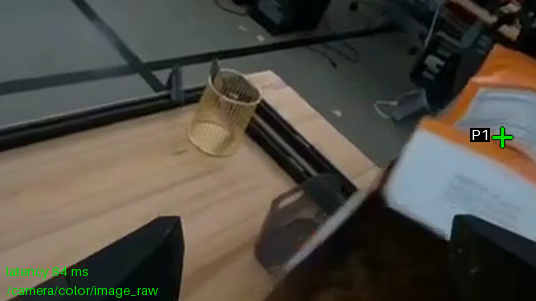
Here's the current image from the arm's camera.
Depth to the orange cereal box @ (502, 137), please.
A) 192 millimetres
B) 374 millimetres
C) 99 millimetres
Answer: A) 192 millimetres
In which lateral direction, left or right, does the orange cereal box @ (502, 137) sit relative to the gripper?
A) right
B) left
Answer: A) right
